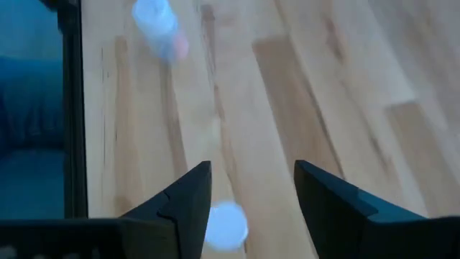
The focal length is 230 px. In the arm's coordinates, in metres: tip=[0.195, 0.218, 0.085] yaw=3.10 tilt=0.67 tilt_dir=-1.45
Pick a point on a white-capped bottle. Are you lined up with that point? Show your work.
White-capped bottle: pixel (226, 228)
Going straight down, the gripper lands at: (260, 184)
Gap right in the picture ≈ -0.029 m
Gap up in the picture ≈ -0.035 m
Picture right, in the arm's axes = (cos(yaw), sin(yaw)) = (cos(3.10), sin(3.10)) = (-0.999, 0.042)
Picture up, in the arm's axes = (-sin(yaw), cos(yaw)) = (-0.042, -0.999)
Move = gap right · picture right + gap up · picture up = -0.029 · (-0.999, 0.042) + (-0.035) · (-0.042, -0.999) = (0.030, 0.034) m
Target = tip + move = (0.195, 0.218) + (0.030, 0.034) = (0.225, 0.252) m
Distance to move = √(0.030² + 0.034²) = 0.045 m
Lined up (within 0.02 m)? 0.045 ≥ 0.02, so no
